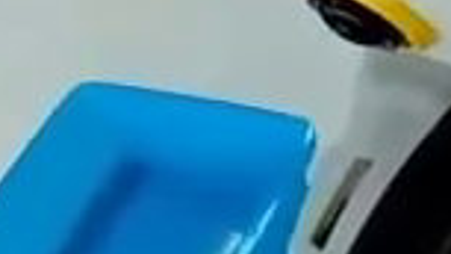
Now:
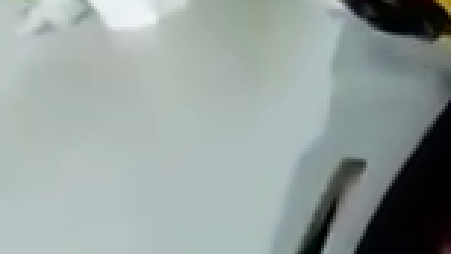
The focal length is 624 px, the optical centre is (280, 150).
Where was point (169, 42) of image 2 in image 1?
out of view
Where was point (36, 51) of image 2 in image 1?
out of view
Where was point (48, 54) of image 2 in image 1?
out of view
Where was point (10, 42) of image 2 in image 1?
out of view
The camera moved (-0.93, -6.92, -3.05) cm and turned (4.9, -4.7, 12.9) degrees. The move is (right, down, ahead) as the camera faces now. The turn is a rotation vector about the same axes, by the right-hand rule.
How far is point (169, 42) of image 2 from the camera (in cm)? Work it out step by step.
Same point in image 1: out of view, so can't triangulate
Depth ≈ 63.0 cm
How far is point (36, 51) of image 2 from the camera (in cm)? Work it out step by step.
Same point in image 1: out of view, so can't triangulate
Depth ≈ 74.6 cm
